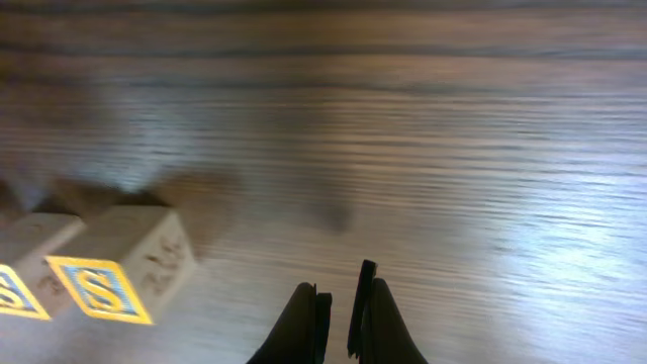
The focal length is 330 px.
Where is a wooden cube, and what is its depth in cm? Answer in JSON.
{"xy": [34, 297], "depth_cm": 12.4}
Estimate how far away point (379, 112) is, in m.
0.09
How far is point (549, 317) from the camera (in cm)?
11.3
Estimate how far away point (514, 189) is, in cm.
9.3
